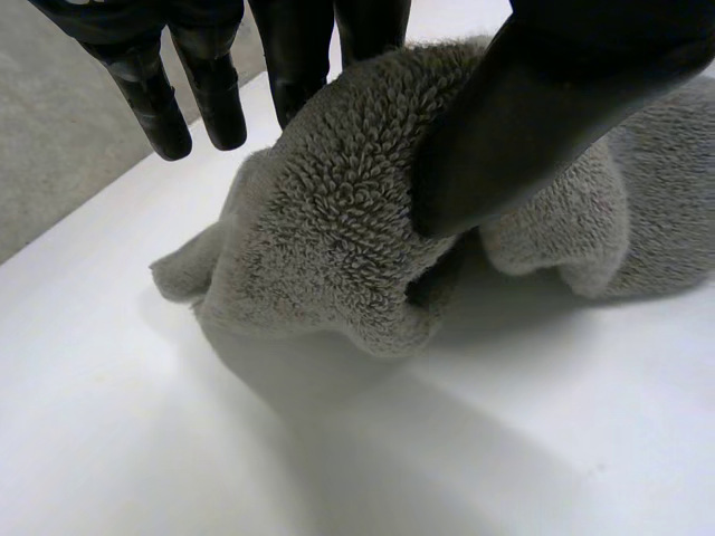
is the camera less than 300 mm away from the spot at <44, 235>
Yes or no?

No

The spot at <123, 303> is how far from the camera?

376 mm

For this image, determine the depth of the spot at <238, 70>.

703 mm

